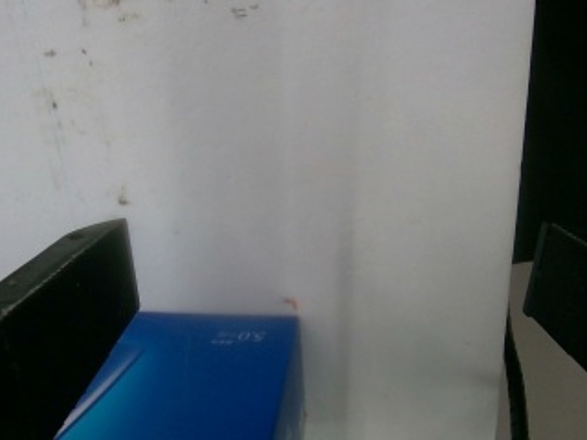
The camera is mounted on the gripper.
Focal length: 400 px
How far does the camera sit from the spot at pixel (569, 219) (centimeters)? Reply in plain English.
It's roughly 33.2 cm from the lens.
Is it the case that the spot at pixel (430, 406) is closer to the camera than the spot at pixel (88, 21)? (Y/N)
N.
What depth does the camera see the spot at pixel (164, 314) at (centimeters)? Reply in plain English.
Somewhere near 29.4 cm.
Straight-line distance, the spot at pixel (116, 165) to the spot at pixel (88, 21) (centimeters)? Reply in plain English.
approx 9.0 cm
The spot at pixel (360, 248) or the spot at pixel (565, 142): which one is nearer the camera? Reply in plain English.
Should be the spot at pixel (360, 248).
